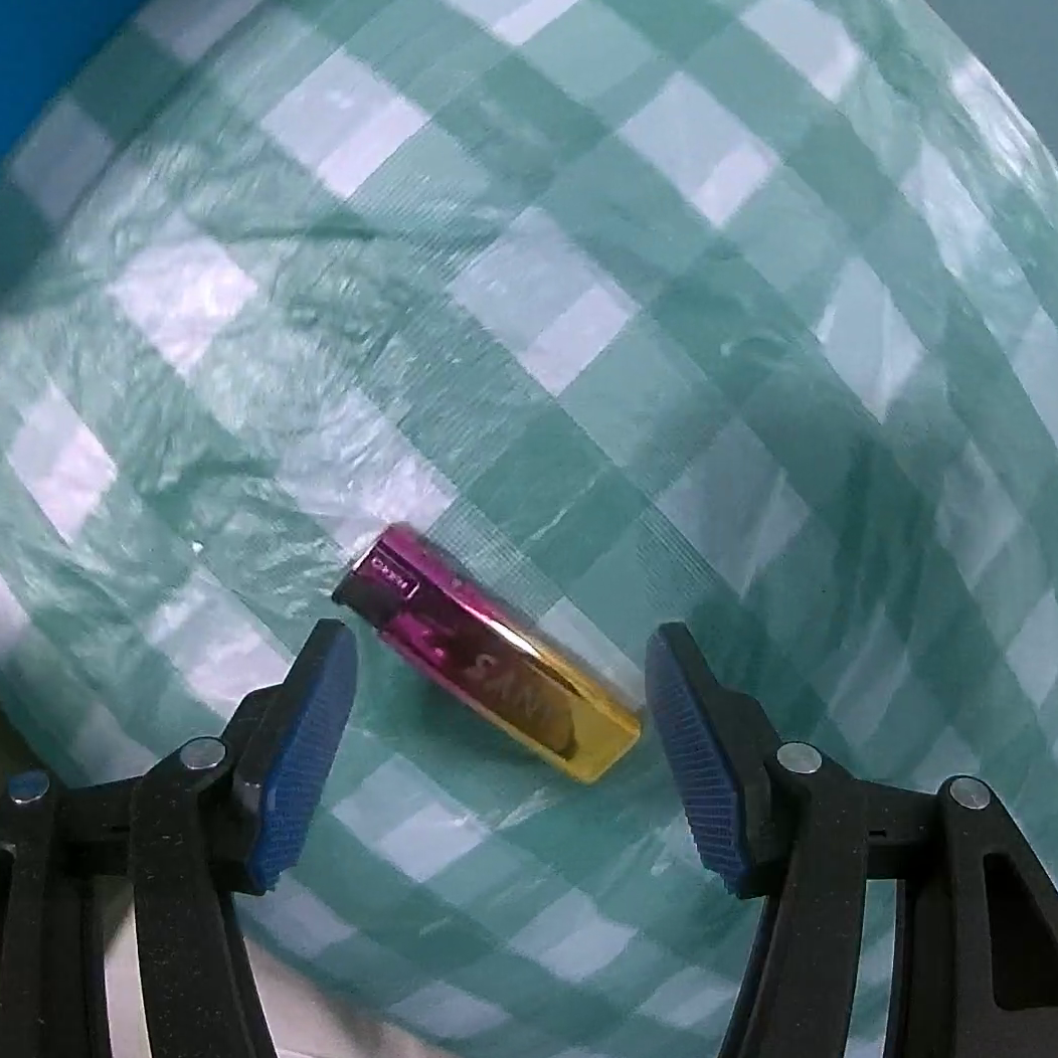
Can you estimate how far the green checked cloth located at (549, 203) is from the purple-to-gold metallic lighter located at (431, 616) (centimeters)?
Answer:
Just about 9.9 cm.
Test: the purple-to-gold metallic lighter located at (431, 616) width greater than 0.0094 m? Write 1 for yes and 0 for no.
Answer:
1
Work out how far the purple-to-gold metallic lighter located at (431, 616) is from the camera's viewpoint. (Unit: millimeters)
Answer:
Its depth is about 135 mm.
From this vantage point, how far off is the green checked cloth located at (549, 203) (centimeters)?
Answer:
Its depth is about 13.7 cm.
